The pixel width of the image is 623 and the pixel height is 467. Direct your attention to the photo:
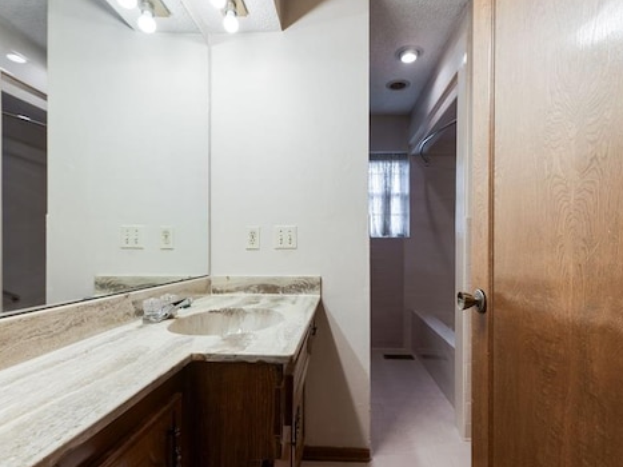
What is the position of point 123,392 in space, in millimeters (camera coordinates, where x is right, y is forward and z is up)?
(-333, 585, -287)

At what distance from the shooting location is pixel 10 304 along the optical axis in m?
0.81

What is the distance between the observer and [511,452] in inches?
27.7

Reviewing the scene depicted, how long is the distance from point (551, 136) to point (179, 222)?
58.1 inches

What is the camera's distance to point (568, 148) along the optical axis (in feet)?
1.91

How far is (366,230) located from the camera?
168cm

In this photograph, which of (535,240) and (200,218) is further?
(200,218)

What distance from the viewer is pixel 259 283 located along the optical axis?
1.71m

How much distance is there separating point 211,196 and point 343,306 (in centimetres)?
90

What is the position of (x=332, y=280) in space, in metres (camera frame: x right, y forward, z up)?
(0.12, 1.68, -0.25)

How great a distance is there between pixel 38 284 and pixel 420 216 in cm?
313

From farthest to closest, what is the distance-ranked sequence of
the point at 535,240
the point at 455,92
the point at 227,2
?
the point at 455,92 → the point at 227,2 → the point at 535,240

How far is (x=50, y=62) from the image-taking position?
955 millimetres

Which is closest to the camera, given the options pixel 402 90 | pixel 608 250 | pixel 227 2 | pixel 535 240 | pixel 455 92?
pixel 608 250

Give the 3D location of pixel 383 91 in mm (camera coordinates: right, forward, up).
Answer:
(659, 2909, 1255)

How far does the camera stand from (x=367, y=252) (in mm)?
1662

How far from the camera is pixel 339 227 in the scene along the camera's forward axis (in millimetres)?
1685

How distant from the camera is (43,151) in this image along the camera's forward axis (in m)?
0.93

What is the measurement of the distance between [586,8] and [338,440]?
1859 millimetres

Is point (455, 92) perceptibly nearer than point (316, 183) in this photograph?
No

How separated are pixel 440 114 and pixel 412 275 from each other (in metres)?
1.61

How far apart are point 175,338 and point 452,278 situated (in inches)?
117

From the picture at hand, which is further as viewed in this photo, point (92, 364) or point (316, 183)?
point (316, 183)
